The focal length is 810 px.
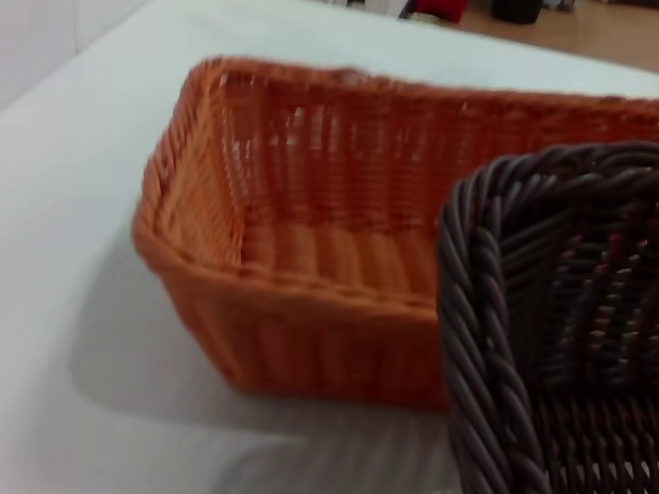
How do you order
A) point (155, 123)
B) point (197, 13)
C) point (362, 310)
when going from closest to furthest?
point (362, 310), point (155, 123), point (197, 13)

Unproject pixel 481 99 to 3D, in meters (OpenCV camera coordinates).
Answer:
(0.084, -0.082, 0.457)

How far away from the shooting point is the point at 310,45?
694mm

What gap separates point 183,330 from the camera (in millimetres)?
398

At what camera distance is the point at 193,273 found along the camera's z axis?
0.306m

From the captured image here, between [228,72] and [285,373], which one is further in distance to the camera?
[228,72]

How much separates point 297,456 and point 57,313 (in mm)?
142

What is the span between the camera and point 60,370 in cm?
36.7

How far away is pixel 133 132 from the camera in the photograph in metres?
0.543

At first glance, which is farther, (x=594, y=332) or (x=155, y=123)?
(x=155, y=123)

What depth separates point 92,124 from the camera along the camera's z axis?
545 mm

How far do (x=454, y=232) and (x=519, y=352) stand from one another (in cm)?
10.7

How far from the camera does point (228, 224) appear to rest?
1.447ft

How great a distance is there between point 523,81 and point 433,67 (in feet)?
0.250

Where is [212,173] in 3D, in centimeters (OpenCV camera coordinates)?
(-6.2, -3.9, 42.9)

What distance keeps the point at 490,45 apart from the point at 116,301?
46.6 centimetres

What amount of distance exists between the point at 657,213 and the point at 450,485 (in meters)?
0.138

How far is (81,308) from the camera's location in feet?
1.320

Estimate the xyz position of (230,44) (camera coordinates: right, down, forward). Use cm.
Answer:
(-8.1, -16.7, 67.6)

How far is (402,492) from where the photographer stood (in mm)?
337

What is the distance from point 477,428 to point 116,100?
1.413ft

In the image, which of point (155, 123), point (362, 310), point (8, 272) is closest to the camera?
point (362, 310)

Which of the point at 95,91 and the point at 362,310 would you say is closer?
the point at 362,310
